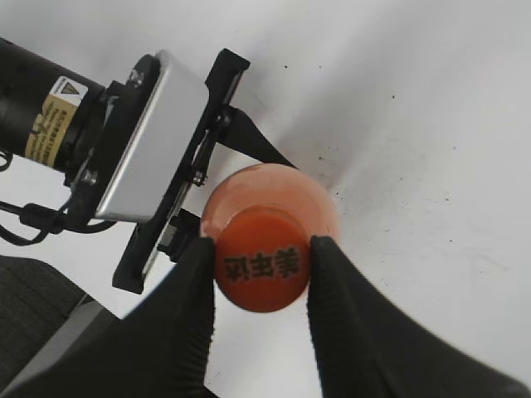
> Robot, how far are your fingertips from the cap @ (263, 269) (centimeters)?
0.5
